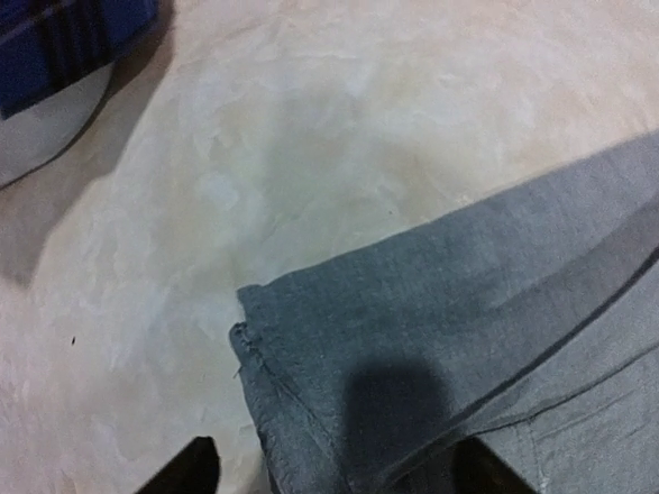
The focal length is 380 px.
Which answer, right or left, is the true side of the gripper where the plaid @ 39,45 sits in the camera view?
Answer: Left.
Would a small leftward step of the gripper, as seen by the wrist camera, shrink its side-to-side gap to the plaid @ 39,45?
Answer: Yes.
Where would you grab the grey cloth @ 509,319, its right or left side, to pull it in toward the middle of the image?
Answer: Left.
